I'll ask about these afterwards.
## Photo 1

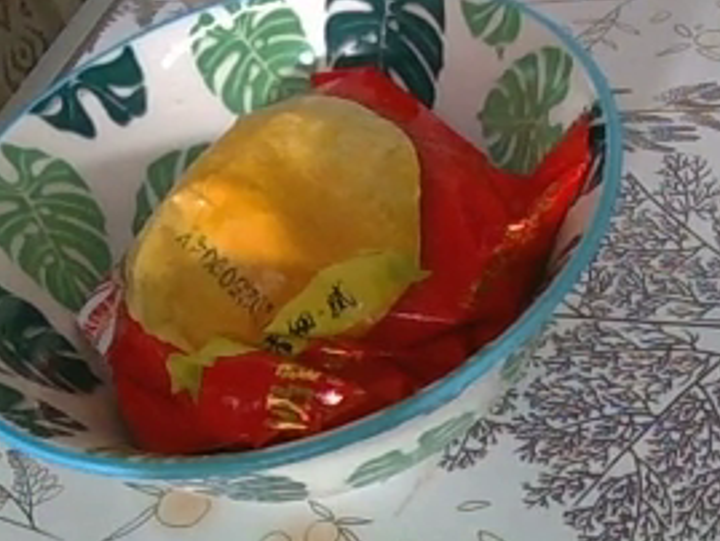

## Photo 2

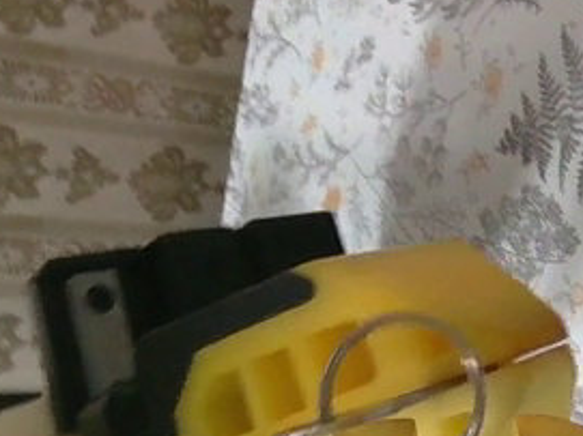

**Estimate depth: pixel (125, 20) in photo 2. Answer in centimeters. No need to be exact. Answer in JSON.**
{"result_cm": 74}

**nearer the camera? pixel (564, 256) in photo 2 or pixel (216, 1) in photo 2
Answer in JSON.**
{"result": "pixel (564, 256) in photo 2"}

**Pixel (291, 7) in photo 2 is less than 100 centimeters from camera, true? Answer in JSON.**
{"result": true}

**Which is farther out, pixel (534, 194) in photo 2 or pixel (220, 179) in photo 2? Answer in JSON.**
{"result": "pixel (220, 179) in photo 2"}

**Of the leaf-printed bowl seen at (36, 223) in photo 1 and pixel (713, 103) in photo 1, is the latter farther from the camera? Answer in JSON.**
{"result": true}

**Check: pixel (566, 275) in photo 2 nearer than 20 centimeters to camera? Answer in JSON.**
{"result": false}

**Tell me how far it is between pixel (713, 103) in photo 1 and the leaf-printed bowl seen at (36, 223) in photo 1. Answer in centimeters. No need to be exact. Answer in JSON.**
{"result_cm": 16}

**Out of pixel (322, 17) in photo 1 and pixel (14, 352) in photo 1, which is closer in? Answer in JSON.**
{"result": "pixel (14, 352) in photo 1"}

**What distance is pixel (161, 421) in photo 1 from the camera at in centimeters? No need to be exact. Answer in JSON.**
{"result_cm": 18}

